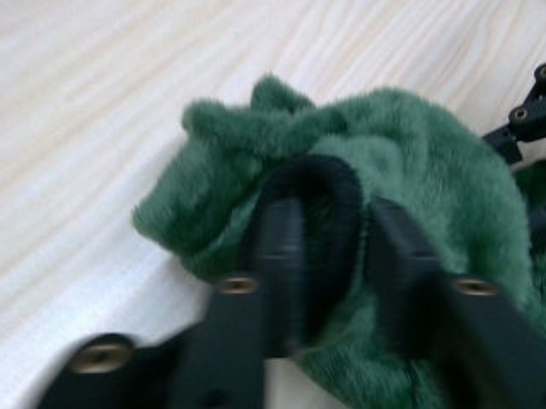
what is distance of the surface at 191,84 to the camera
Answer in cm. It's roughly 21.9 centimetres from the lens.
In terms of depth, which comes first from the camera: the surface at 412,77 or the black hem located at 326,183? It looks like the black hem located at 326,183 is nearer.
If I'm looking through this camera, how far away is the surface at 215,21? Answer in cm. Around 24.3 centimetres.
Report the point-to-point distance between the surface at 509,247 and the black hem located at 326,183. Answer in cm. Looks like 5.7 centimetres.
In this picture, how far from the camera is the surface at 509,247? Answer in cm. Looks like 10.2 centimetres.
Camera-to-surface at 58,172 range? Answer in cm. Approximately 19.1 centimetres.
